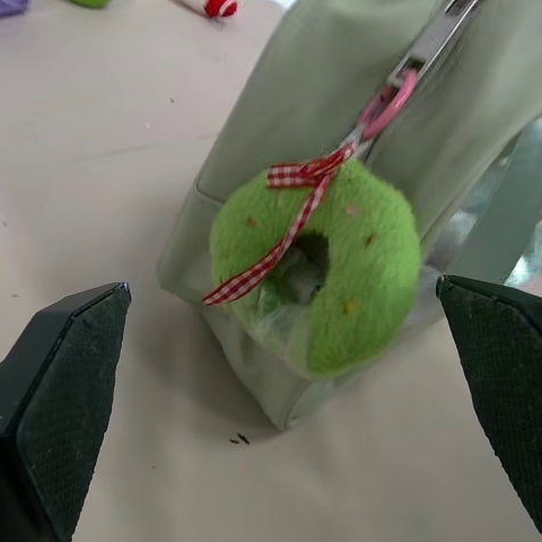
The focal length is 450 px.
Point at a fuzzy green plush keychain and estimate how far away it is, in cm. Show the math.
Location: (328, 299)
Edges: (251, 180), (381, 351)
Size in pixels = √((381 − 251)² + (351 − 180)²) = 215 px
True size ≈ 6.2 cm
Depth = focal length × true size ÷ size in pixels = 450 × 6.2 ÷ 215 = 13.0 cm
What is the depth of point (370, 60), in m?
0.133
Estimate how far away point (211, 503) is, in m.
0.157
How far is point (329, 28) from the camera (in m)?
0.134
